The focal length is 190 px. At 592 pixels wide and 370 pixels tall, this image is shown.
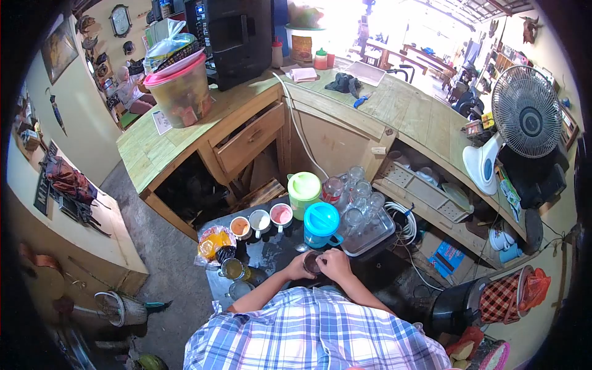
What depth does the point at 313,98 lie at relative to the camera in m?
0.820

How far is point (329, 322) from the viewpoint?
0.750 ft

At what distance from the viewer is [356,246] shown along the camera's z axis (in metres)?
0.703

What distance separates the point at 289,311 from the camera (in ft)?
0.875

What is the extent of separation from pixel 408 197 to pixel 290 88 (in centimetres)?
81.4

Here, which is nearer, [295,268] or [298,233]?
[295,268]

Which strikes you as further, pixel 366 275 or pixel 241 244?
pixel 366 275

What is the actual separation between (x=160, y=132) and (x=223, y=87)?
36.1 centimetres

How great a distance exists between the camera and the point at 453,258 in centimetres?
102.1

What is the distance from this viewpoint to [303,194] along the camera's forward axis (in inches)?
24.02

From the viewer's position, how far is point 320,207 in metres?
0.576

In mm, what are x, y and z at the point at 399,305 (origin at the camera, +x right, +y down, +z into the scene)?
(855, 1074, 1202)

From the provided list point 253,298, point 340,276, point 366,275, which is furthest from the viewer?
point 366,275

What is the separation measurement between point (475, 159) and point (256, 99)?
3.426 feet

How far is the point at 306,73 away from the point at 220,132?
1.635ft

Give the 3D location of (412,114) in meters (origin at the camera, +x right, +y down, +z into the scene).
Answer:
(0.529, -0.312, 0.744)

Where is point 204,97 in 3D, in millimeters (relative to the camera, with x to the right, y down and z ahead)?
(-377, -329, 634)

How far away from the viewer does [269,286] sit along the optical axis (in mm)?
478

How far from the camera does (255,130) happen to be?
828 mm

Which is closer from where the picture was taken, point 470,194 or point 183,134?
point 183,134

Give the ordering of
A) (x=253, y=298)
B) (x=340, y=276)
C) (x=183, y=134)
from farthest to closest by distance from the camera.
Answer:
(x=183, y=134) → (x=340, y=276) → (x=253, y=298)

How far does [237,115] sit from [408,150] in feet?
2.818

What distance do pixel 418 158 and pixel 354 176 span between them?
453 millimetres
